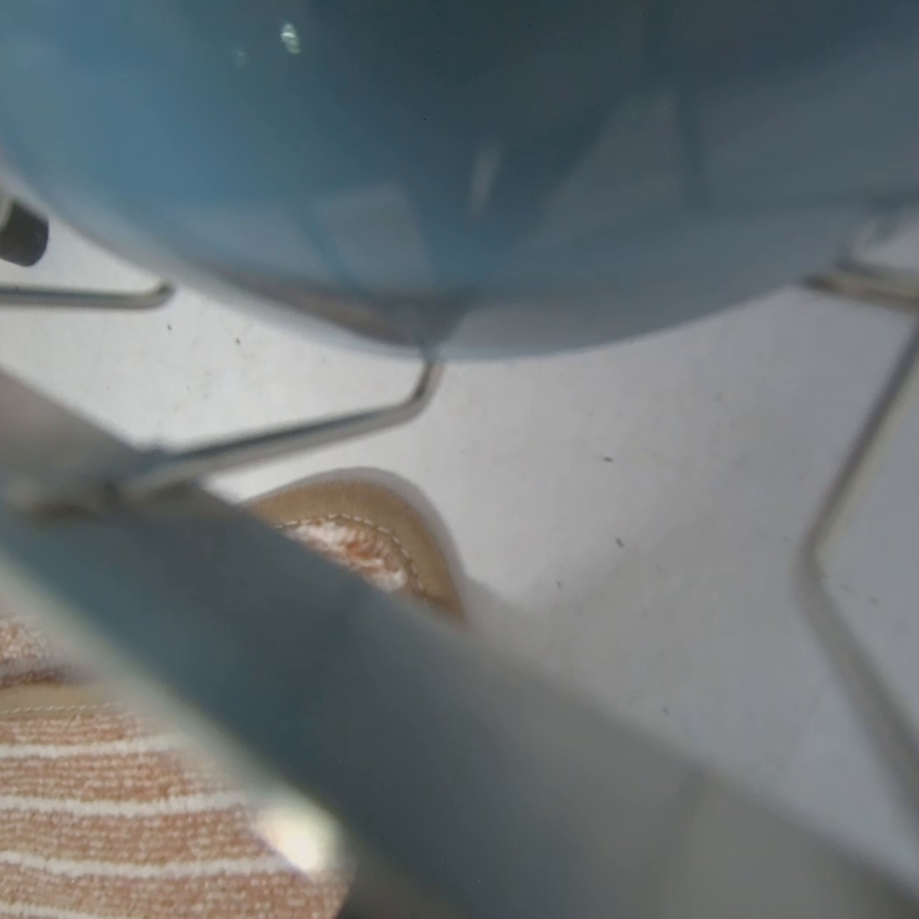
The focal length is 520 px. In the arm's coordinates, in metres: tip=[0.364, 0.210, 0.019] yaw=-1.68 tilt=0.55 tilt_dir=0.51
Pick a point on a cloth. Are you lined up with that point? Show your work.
Cloth: pixel (14, 796)
Where the gripper would land: (465, 745)
Error right in the image ~ -0.118 m
Error up in the image ~ -0.030 m
Image right, in the arm's axes = (cos(yaw), sin(yaw)) = (cos(-1.68), sin(-1.68)) = (-0.109, -0.994)
Image up, in the arm's axes = (-sin(yaw), cos(yaw)) = (0.994, -0.109)
Move = error right * image right + error up * image up = -0.118 * (-0.109, -0.994) + (-0.030) * (0.994, -0.109) = (-0.017, 0.121) m
Target = tip + move = (0.364, 0.210) + (-0.017, 0.121) = (0.347, 0.331) m
Length of the move = sqrt((-0.017)**2 + 0.121**2) = 0.122 m
Lined up (within 0.02 m)? 0.122 >= 0.02, so no
